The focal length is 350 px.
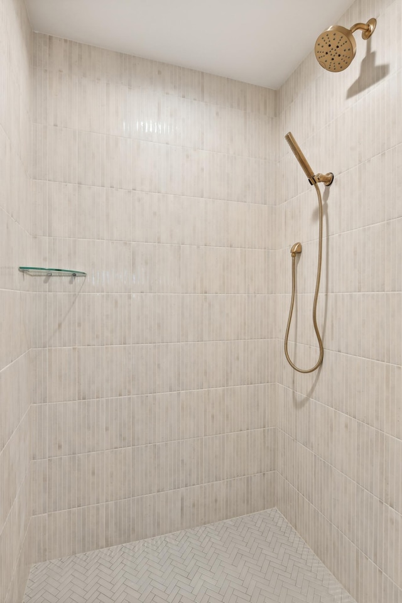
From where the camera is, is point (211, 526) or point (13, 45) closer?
point (13, 45)

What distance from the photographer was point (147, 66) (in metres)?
1.74

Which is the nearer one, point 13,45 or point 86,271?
point 13,45

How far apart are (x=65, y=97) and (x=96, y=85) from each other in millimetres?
163

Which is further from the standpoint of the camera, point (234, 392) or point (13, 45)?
point (234, 392)

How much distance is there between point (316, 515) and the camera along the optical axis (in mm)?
1606

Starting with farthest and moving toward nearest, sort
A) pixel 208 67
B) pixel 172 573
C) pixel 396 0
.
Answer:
pixel 208 67, pixel 172 573, pixel 396 0

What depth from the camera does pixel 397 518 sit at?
118 cm

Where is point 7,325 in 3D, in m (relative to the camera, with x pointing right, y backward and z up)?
(-0.64, -1.13, -0.08)

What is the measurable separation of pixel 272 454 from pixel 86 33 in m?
2.33

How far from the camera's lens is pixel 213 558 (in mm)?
1593

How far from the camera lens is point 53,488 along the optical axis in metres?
1.60

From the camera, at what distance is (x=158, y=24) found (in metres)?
1.53

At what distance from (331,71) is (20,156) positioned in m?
1.25

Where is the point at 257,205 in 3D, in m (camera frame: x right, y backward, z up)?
(0.32, -1.95, 0.54)

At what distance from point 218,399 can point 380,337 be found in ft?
3.00

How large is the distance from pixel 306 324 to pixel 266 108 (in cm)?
125

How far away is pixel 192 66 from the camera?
1.79 metres

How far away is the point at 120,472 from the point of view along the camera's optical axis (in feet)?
5.56

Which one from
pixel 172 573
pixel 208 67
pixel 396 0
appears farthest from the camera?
pixel 208 67

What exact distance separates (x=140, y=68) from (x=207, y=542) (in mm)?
2371

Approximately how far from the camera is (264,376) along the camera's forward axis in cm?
197

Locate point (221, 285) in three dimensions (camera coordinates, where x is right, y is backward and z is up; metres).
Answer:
(0.11, -1.87, 0.09)
